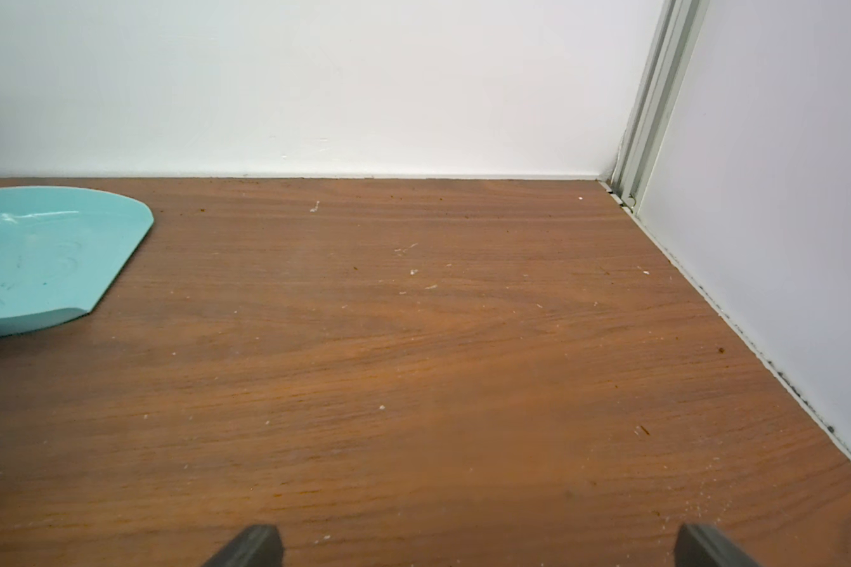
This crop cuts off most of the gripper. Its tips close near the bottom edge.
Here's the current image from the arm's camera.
Please say if the light blue dustpan is on the left or right of the tool. Reply in plain English.
I'd say left.

Tell me whether the jaws would still fall short of the light blue dustpan once pushed 10 cm along their axis.
Yes.

